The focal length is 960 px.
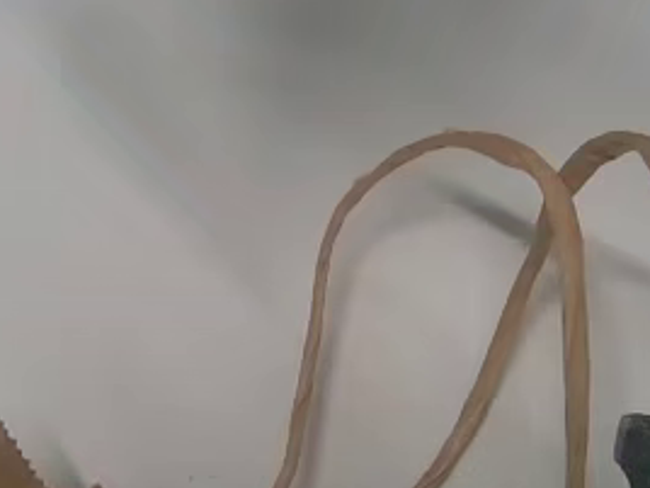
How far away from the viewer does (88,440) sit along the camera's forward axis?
0.201 meters

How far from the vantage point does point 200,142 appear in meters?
0.228

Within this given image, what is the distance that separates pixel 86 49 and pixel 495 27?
13.1cm

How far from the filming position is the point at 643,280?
15.1 cm

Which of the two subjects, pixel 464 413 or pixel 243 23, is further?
pixel 243 23

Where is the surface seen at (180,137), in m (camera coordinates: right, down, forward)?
(-0.035, -0.025, 0.233)

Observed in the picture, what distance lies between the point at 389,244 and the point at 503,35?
0.046 m

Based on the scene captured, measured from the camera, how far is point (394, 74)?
0.202 m

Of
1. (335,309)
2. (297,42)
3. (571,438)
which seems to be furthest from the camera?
(297,42)

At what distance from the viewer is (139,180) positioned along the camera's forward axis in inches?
9.23

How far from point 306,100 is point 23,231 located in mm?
90

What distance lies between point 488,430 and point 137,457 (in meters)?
0.076

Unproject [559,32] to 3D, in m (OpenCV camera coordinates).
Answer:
(0.042, -0.038, 0.184)

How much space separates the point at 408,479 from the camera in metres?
0.156

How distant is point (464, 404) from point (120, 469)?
0.076 metres

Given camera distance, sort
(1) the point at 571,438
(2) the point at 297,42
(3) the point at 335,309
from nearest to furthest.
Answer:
(1) the point at 571,438 → (3) the point at 335,309 → (2) the point at 297,42

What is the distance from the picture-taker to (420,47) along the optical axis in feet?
0.661

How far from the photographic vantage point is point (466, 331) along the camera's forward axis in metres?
0.164

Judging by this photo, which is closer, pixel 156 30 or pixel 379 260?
pixel 379 260

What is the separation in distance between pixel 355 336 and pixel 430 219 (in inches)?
0.99

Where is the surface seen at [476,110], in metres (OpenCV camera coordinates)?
(0.027, -0.024, 0.185)

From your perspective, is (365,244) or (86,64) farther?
(86,64)

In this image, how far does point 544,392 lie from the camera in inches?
5.94
